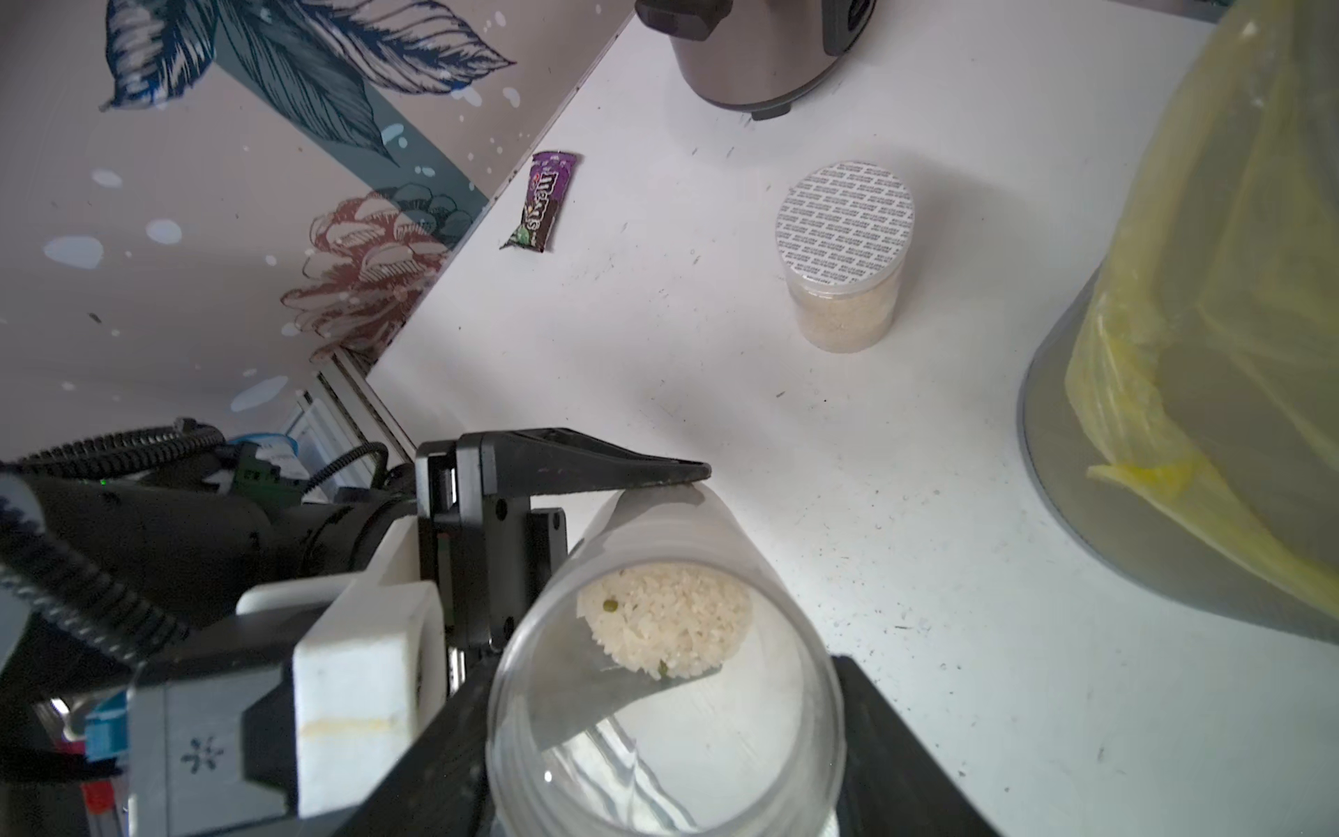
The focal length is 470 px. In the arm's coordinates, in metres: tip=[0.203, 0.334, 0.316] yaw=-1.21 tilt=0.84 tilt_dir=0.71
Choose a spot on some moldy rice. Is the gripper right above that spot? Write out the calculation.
Moldy rice: pixel (667, 616)
Going straight down, the gripper lands at: (805, 603)
Gap right in the picture ~ -0.023 m
Gap up in the picture ~ 0.007 m (as if seen from straight overhead; perspective puts the point's pixel below the landing spot)
Picture right, in the arm's axes = (cos(yaw), sin(yaw)) = (cos(-1.21), sin(-1.21)) = (0.353, -0.936)
Picture up, in the arm's axes = (-sin(yaw), cos(yaw)) = (0.936, 0.353)
Move = gap right * picture right + gap up * picture up = -0.023 * (0.353, -0.936) + 0.007 * (0.936, 0.353) = (-0.002, 0.024) m
Goal = tip + move = (0.203, 0.334) + (-0.002, 0.024) = (0.201, 0.358) m
Length of the move = sqrt((-0.002)**2 + 0.024**2) = 0.024 m
Lined up (within 0.02 m)? 0.024 >= 0.02, so no
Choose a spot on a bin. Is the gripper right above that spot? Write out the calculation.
Bin: pixel (1051, 449)
Going straight down, the gripper lands at: (805, 603)
Gap right in the picture ~ 0.158 m
Gap up in the picture ~ 0.090 m
Picture right, in the arm's axes = (cos(yaw), sin(yaw)) = (cos(-1.21), sin(-1.21)) = (0.353, -0.936)
Picture up, in the arm's axes = (-sin(yaw), cos(yaw)) = (0.936, 0.353)
Move = gap right * picture right + gap up * picture up = 0.158 * (0.353, -0.936) + 0.090 * (0.936, 0.353) = (0.140, -0.116) m
Goal = tip + move = (0.203, 0.334) + (0.140, -0.116) = (0.343, 0.218) m
Length of the move = sqrt(0.140**2 + (-0.116)**2) = 0.182 m
Lined up (within 0.02 m)? 0.182 >= 0.02, so no
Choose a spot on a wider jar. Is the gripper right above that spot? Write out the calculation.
Wider jar: pixel (844, 304)
Going straight down, the gripper lands at: (805, 603)
Gap right in the picture ~ 0.047 m
Gap up in the picture ~ 0.182 m
Picture right, in the arm's axes = (cos(yaw), sin(yaw)) = (cos(-1.21), sin(-1.21)) = (0.353, -0.936)
Picture up, in the arm's axes = (-sin(yaw), cos(yaw)) = (0.936, 0.353)
Move = gap right * picture right + gap up * picture up = 0.047 * (0.353, -0.936) + 0.182 * (0.936, 0.353) = (0.187, 0.020) m
Goal = tip + move = (0.203, 0.334) + (0.187, 0.020) = (0.390, 0.354) m
Length of the move = sqrt(0.187**2 + 0.020**2) = 0.188 m
Lined up (within 0.02 m)? 0.188 >= 0.02, so no
